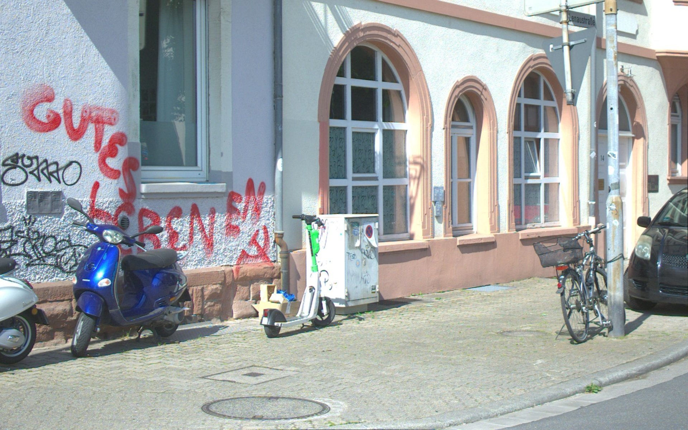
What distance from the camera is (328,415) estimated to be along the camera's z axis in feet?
27.1

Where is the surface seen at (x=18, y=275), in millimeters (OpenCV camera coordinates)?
(-2516, 499, 9550)

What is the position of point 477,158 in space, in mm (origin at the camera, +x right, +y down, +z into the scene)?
(1987, -755, 17947)

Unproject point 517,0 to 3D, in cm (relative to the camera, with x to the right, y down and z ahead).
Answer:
(261, -309, 1818)

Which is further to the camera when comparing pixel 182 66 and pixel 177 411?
pixel 182 66

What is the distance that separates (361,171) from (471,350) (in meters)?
4.52

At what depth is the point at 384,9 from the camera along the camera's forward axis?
15.3 metres

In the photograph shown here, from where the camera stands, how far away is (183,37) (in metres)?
13.4

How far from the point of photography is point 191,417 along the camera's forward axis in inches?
323

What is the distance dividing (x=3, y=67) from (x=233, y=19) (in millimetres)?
3121

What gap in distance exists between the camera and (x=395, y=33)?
50.8ft

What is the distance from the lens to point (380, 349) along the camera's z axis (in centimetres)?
1136

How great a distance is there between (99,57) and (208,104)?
183cm

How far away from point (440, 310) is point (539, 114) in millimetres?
6632

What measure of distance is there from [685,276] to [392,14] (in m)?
4.83

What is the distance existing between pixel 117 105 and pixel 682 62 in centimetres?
1451

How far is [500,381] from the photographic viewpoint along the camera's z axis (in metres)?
9.64

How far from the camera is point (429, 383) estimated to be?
9506 mm

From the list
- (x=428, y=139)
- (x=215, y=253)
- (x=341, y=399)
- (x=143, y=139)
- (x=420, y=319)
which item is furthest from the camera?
(x=428, y=139)

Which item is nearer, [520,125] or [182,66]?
[182,66]

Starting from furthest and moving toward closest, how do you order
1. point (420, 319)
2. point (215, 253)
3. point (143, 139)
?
point (420, 319) → point (215, 253) → point (143, 139)

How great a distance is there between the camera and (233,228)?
13.0 m

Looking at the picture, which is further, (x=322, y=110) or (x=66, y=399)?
(x=322, y=110)
